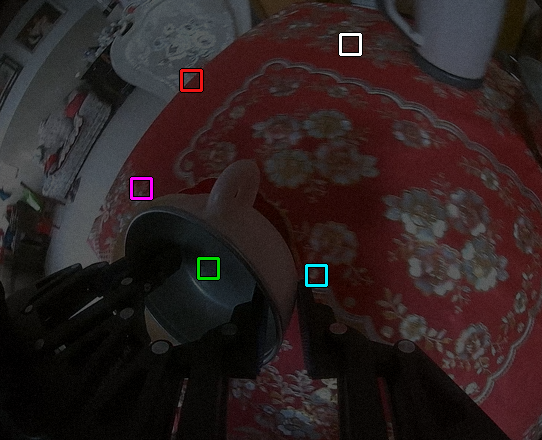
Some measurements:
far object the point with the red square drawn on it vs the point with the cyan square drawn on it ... the point with the red square drawn on it
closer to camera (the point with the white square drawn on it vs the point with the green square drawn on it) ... the point with the green square drawn on it
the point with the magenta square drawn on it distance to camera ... 14.5 in
